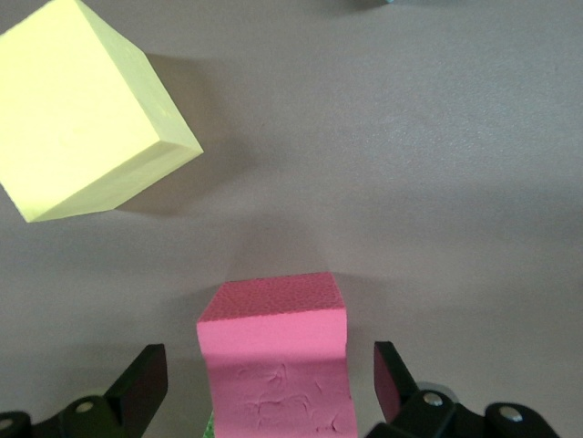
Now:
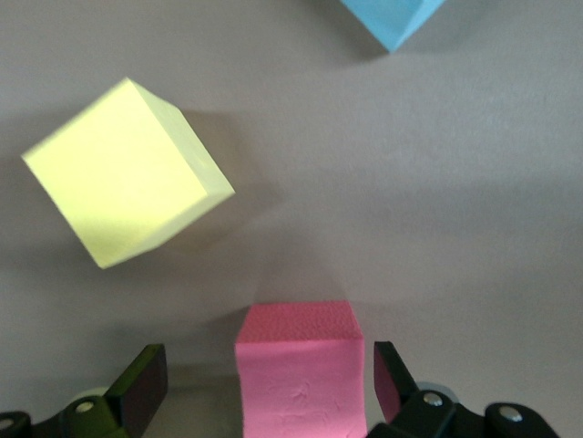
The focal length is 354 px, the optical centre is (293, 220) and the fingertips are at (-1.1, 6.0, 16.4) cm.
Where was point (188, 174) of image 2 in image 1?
[137, 114]
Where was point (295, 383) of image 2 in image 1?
[270, 365]
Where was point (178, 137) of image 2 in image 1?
[131, 73]
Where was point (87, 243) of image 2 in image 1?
[12, 192]
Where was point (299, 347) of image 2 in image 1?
[272, 323]
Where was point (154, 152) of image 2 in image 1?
[97, 85]
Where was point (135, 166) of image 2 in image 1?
[74, 100]
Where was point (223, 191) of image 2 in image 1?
[185, 144]
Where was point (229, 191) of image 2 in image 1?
[194, 147]
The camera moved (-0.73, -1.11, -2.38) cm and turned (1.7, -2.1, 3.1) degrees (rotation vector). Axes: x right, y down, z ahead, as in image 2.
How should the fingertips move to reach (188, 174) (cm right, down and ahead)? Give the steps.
Match in image 1: (137, 114)
Lens distortion: small
Without the rotation = (137, 114) rotated by (-1.7, 2.1, -3.1) degrees = (148, 135)
Parallax in x = 148 − 188 = -40 px
Pixels from centre = 148 − 293 = -145 px
Depth = (focal length × move right − pixels from centre × move ahead) ÷ parallax = (354 × (-0.73) − (-145) × (-2.38)) ÷ (-40) = (-258.42 − 345.1) ÷ (-40) = -603.52 ÷ (-40) = 15.1 cm
Right of the camera = (x − centre x) × depth ÷ focal length = (188 − 293) × 15.1 ÷ 354 = -4.5 cm
Down from the camera = (y − centre y) × depth ÷ focal length = (174 − 220) × 15.1 ÷ 354 = -2.0 cm
Offset = (right, down, depth) − fingertips = (-4.5, -2.0, 15.1) − (-1.1, 6.0, 16.4) = (-3.4, -8.0, -1.3) cm
Would the fingertips close on that exact spot? no
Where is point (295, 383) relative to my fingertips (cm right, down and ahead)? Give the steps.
Match in image 1: (270, 365)
Lens distortion: small
Without the rotation = (270, 365) rotated by (-1.7, 2.1, -3.1) degrees = (291, 378)
Parallax in y = 378 − 383 = -5 px, too small to triangulate
Depth ≈ 16.0 cm
Right of the camera = (x − centre x) × depth ÷ focal length = (295 − 293) × 16.0 ÷ 354 = 0.1 cm
Down from the camera = (y − centre y) × depth ÷ focal length = (383 − 220) × 16.0 ÷ 354 = 7.4 cm
Offset = (right, down, depth) − fingertips = (0.1, 7.4, 16.0) − (-1.1, 6.0, 16.4) = (1.2, 1.4, -0.4) cm
Would the fingertips close on that exact spot? maybe
